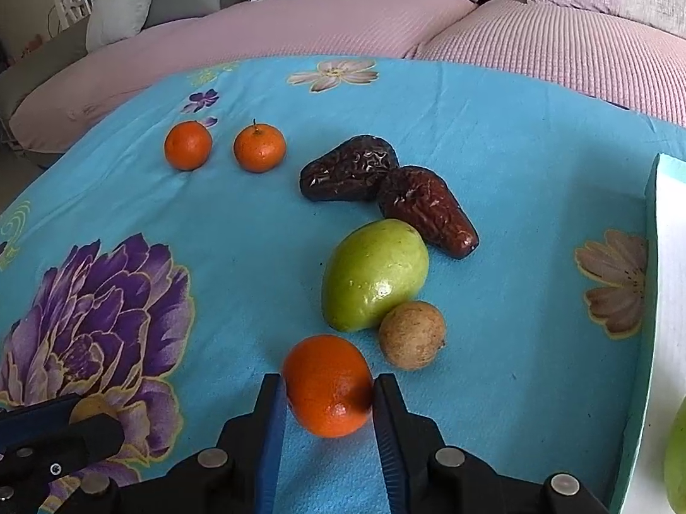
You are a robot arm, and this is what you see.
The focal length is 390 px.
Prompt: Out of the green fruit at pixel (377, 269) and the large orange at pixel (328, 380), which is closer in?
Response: The large orange

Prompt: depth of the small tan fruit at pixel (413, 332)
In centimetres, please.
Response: 13.2 centimetres

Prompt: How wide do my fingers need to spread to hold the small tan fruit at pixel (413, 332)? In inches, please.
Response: 1.0 inches

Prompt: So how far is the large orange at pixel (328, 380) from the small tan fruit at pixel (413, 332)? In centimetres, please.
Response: 3.5 centimetres

